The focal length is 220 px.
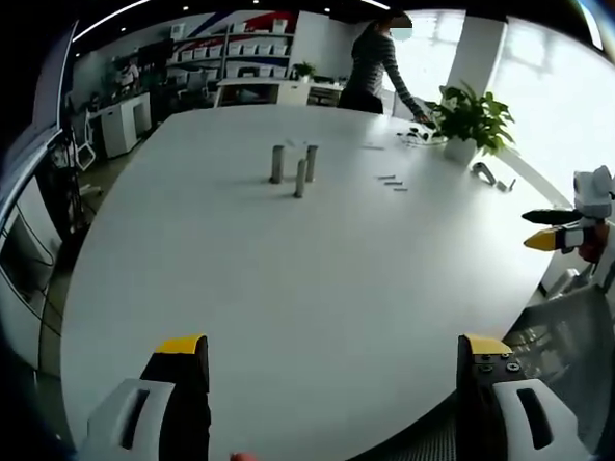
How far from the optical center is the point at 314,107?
99.8 cm

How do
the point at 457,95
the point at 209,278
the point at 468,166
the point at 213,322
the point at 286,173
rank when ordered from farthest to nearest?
1. the point at 468,166
2. the point at 457,95
3. the point at 286,173
4. the point at 209,278
5. the point at 213,322

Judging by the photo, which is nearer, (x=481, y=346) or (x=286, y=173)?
(x=481, y=346)

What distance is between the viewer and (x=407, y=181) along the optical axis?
1.538 ft

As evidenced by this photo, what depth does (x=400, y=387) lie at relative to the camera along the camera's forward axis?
0.500 feet

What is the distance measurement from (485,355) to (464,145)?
92.4cm

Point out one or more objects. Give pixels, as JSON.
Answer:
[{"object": "person", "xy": [375, 60]}]

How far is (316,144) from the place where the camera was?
554 millimetres

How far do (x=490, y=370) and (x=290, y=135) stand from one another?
0.65 metres

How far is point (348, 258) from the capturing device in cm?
26.9

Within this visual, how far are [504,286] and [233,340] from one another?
0.41 meters

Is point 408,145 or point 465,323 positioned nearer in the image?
point 465,323

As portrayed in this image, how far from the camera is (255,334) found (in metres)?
0.18

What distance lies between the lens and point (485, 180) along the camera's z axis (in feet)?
2.18

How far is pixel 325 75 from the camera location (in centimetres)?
439.9

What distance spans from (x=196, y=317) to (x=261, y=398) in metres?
0.10

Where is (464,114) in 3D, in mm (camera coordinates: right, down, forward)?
(600, -473, 606)

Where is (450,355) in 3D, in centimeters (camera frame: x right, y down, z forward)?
(15.5, 13.8, 17.4)
